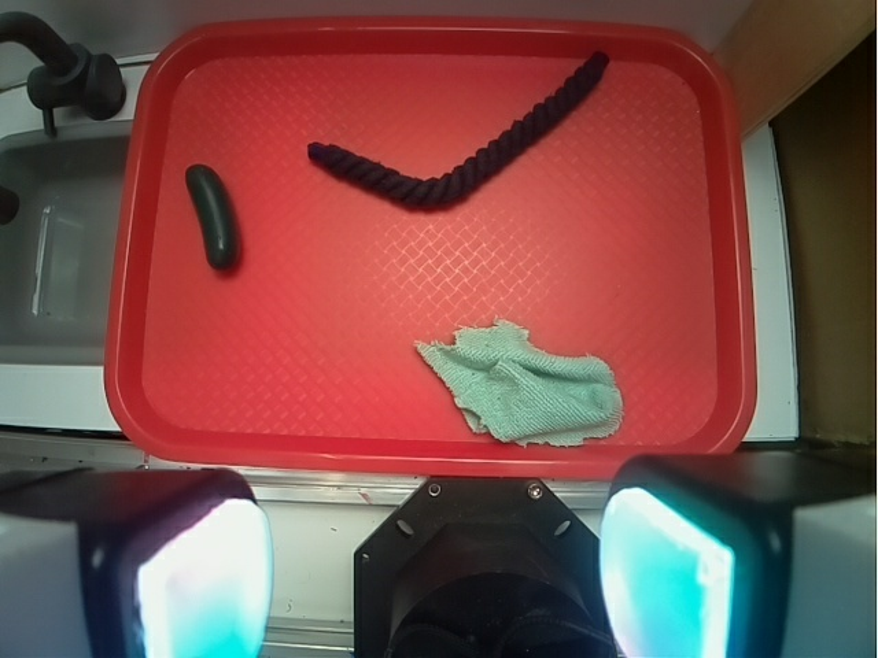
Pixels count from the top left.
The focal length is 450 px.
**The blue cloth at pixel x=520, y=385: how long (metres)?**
0.128

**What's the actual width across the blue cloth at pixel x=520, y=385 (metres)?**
0.058

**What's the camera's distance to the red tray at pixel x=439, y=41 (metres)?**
0.290

